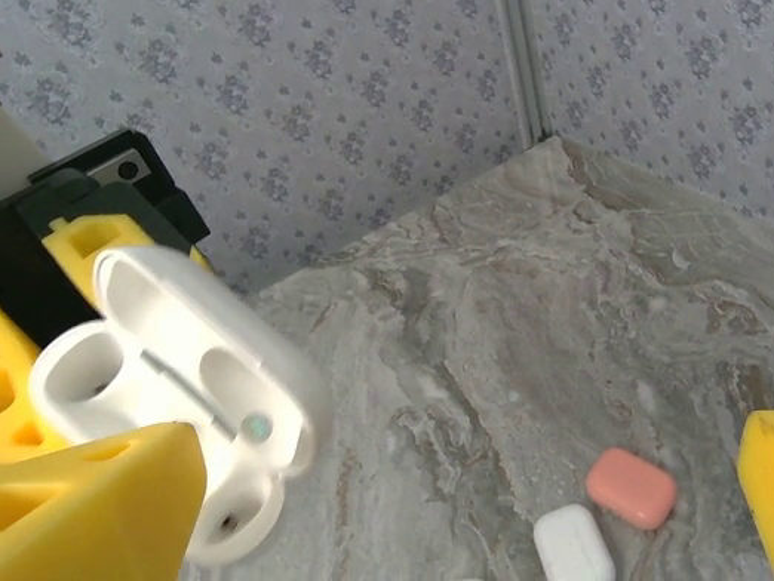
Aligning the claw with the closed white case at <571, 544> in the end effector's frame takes 7 cm right and 28 cm down.
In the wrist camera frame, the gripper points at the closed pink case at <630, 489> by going down.
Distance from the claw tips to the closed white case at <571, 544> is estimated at 35 cm.
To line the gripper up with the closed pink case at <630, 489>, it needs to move 12 cm right.
